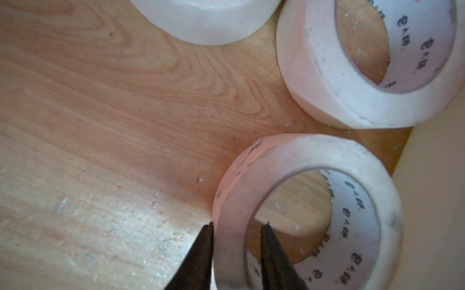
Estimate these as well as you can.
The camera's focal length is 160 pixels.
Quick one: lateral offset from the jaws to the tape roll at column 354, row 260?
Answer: 7.4 cm right.
